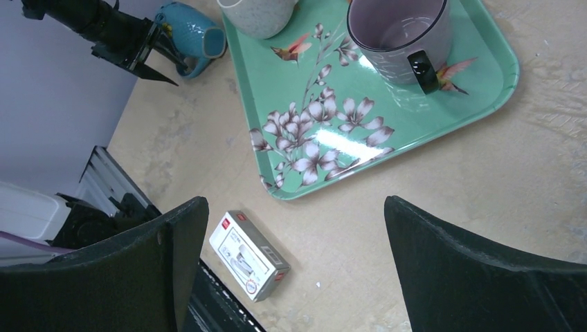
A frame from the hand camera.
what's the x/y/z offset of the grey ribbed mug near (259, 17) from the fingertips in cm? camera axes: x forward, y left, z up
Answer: (24.3, 5.0, 21.7)
